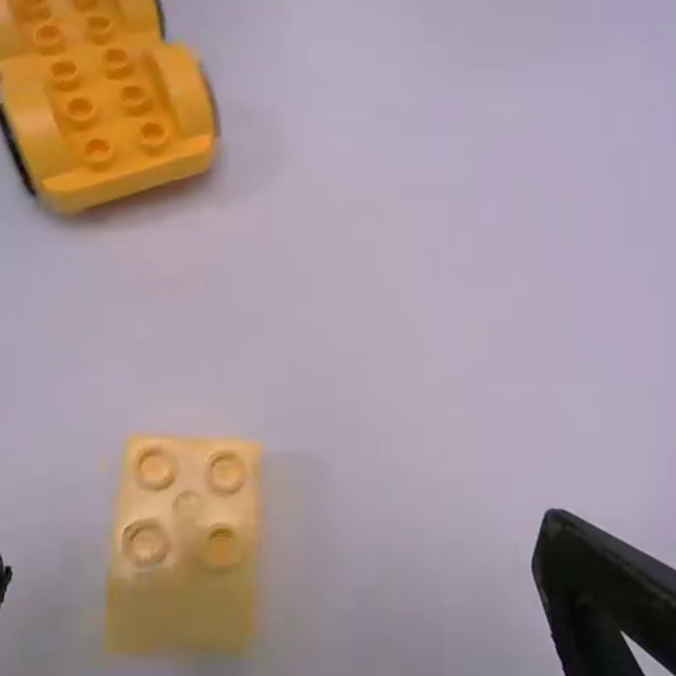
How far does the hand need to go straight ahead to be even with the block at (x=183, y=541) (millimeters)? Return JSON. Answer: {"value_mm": 17}
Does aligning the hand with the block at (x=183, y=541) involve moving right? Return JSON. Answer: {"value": false}
